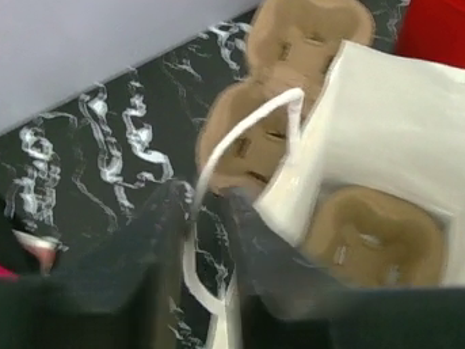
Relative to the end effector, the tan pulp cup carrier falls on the right.
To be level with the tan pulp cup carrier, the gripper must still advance 13.9 centimeters.
